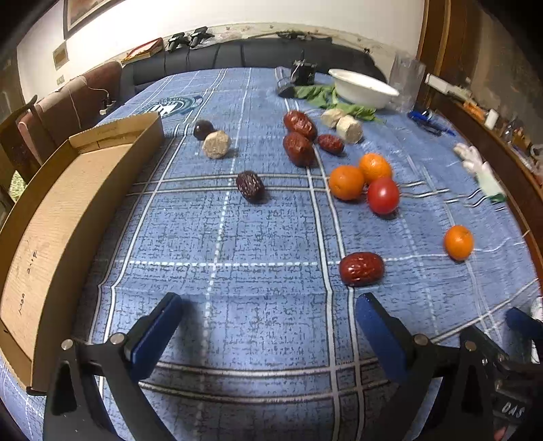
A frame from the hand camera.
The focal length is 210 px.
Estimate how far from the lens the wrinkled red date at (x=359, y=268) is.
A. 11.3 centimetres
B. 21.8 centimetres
A.
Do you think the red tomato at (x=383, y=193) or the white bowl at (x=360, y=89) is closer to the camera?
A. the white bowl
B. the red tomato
B.
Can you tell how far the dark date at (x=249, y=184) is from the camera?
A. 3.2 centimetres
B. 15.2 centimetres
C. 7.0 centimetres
B.
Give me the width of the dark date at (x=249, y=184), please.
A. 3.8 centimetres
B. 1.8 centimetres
B.
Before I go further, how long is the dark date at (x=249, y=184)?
2.6 centimetres
